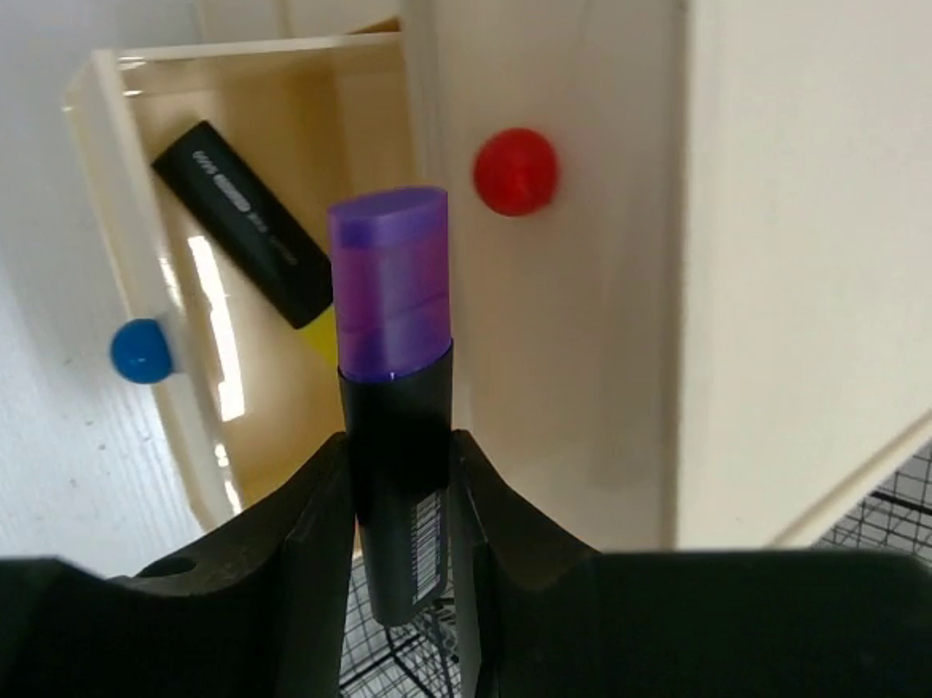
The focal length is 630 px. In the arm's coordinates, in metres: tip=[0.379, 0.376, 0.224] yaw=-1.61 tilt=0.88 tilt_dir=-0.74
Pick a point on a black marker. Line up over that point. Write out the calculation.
Black marker: pixel (239, 220)
Spot straight below the gripper: (403, 443)
Offset right in the image ≈ 0.001 m
Offset up in the image ≈ 0.050 m
Image right, in the arm's axes = (cos(yaw), sin(yaw)) = (cos(-1.61), sin(-1.61)) = (-0.039, -0.999)
Image up, in the arm's axes = (-sin(yaw), cos(yaw)) = (0.999, -0.039)
Move = offset right × image right + offset up × image up = 0.001 × (-0.039, -0.999) + 0.050 × (0.999, -0.039) = (0.050, -0.003) m
Goal = tip + move = (0.379, 0.376) + (0.050, -0.003) = (0.429, 0.373) m
Length of the move = √(0.050² + (-0.003)²) = 0.050 m
Lined up before the move (within 0.02 m)? 0.050 ≥ 0.02, so no
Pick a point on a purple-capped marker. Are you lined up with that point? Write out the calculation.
Purple-capped marker: pixel (387, 286)
Spot straight below the gripper: (403, 443)
Offset right in the image ≈ -0.020 m
Offset up in the image ≈ 0.040 m
Image right, in the arm's axes = (cos(yaw), sin(yaw)) = (cos(-1.61), sin(-1.61)) = (-0.039, -0.999)
Image up, in the arm's axes = (-sin(yaw), cos(yaw)) = (0.999, -0.039)
Move = offset right × image right + offset up × image up = -0.020 × (-0.039, -0.999) + 0.040 × (0.999, -0.039) = (0.041, 0.018) m
Goal = tip + move = (0.379, 0.376) + (0.041, 0.018) = (0.420, 0.394) m
Length of the move = √(0.041² + 0.018²) = 0.045 m
Lined up (within 0.02 m)? 0.045 ≥ 0.02, so no
